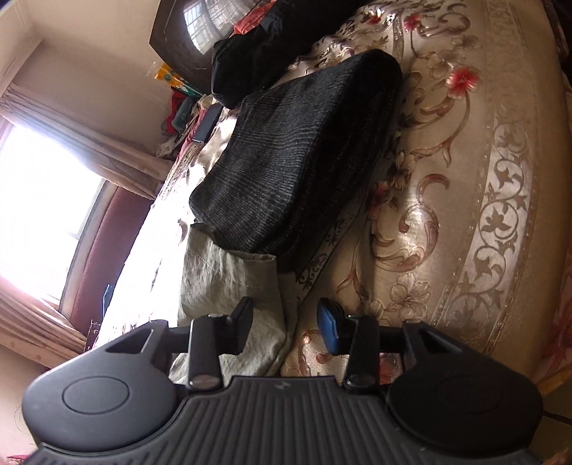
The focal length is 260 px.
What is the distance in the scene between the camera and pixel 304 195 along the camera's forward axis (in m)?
0.17

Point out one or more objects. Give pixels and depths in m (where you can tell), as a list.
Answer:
- pants (229, 286)
- dark grey ribbed folded garment (297, 157): 0.180 m

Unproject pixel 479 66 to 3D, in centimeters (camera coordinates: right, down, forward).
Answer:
(12.6, -11.1, 10.7)

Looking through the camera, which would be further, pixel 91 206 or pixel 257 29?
pixel 91 206

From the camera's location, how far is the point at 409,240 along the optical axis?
131 mm

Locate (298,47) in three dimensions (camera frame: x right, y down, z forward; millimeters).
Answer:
(24, -302, 337)

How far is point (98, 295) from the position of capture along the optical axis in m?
1.84

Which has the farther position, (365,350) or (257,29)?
(257,29)

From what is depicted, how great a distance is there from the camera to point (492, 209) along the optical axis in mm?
96

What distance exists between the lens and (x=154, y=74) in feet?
4.75

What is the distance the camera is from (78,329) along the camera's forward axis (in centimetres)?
178.3

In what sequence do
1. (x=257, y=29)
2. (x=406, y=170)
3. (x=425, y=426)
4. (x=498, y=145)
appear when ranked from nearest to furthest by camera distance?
(x=425, y=426)
(x=498, y=145)
(x=406, y=170)
(x=257, y=29)

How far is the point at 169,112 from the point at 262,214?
87.34 inches

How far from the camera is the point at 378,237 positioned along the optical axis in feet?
0.50

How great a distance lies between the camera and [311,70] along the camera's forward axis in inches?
12.09

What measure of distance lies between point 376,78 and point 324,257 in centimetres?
14.5

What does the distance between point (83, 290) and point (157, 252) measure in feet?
6.36

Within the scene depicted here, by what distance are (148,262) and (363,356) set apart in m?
0.69
